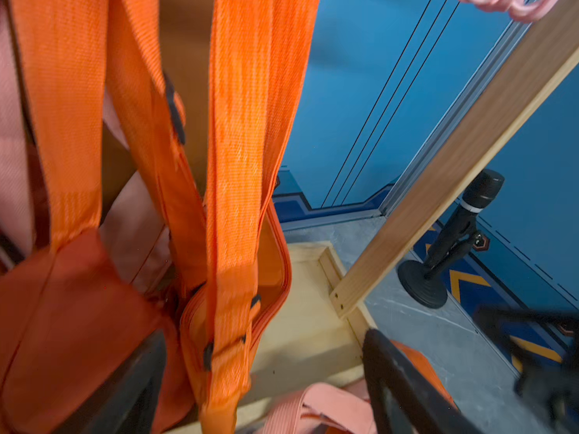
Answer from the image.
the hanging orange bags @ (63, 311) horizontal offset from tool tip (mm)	left: 111
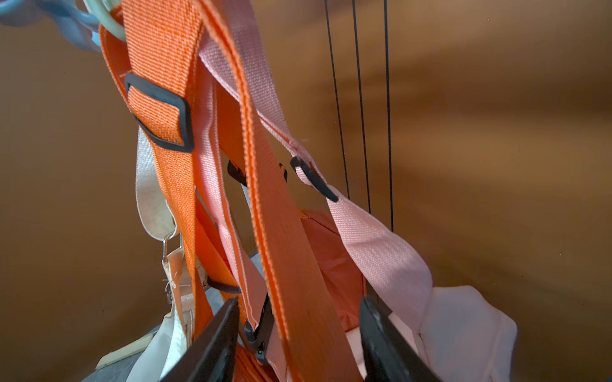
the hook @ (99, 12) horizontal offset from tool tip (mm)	left: 101
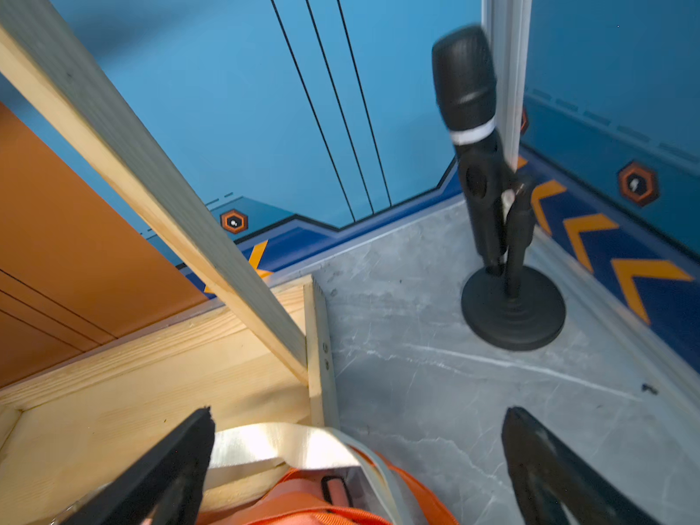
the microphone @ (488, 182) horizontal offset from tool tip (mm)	right: 112
